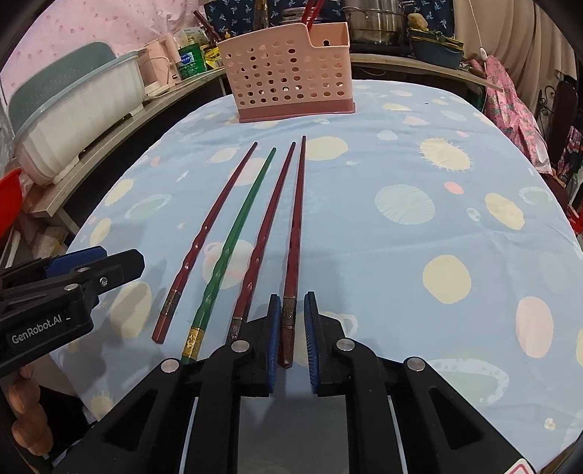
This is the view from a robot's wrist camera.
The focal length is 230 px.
> how far away is the point at column 296, row 410 from the camera in this shot
90 millimetres
> What's the depth to the point at column 445, row 327?
100 millimetres
> The point at column 219, row 127 and the point at column 330, row 405: which one is nearer to the camera?
the point at column 330, row 405
> Distance of the point at column 279, row 285 from the lens?
139 millimetres
